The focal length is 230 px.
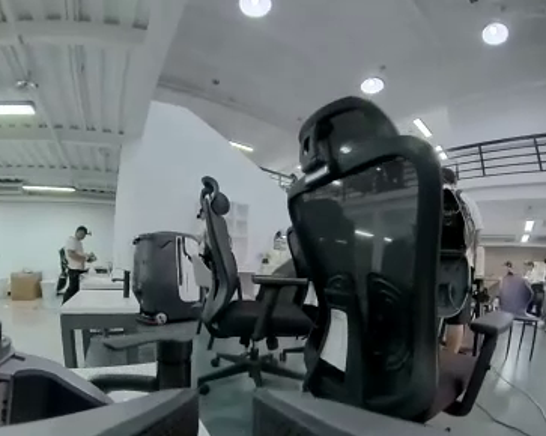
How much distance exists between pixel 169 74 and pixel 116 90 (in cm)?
353.7

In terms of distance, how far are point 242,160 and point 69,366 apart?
4.18 metres

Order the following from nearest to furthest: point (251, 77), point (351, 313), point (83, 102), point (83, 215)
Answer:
point (351, 313), point (83, 102), point (83, 215), point (251, 77)

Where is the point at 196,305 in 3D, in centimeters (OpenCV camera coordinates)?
(-88.2, 100.7, 241.6)

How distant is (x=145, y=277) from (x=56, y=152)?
3.16 meters

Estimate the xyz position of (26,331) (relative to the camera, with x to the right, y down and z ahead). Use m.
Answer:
(-3.233, 1.293, 1.682)

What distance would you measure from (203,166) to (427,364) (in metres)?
3.85

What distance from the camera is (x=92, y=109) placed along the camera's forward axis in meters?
2.33

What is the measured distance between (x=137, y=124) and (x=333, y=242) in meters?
2.81

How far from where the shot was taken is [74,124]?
249.5cm

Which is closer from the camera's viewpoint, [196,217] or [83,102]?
[83,102]

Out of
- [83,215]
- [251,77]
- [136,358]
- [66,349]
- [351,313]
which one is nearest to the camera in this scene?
[351,313]

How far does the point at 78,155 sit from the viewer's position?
3.31m

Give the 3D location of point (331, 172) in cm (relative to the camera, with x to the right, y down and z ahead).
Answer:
(13.5, -10.7, 54.9)

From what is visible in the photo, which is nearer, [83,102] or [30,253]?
[83,102]

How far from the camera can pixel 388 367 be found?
0.48 m

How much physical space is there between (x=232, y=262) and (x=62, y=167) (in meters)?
4.91

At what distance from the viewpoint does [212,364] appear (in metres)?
1.28

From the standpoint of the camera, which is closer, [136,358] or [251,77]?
[136,358]

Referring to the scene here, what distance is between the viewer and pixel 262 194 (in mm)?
4650

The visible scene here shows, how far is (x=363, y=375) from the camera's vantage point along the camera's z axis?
46.1cm

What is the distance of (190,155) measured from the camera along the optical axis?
3597 millimetres

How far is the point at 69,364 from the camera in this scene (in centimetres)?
70.1
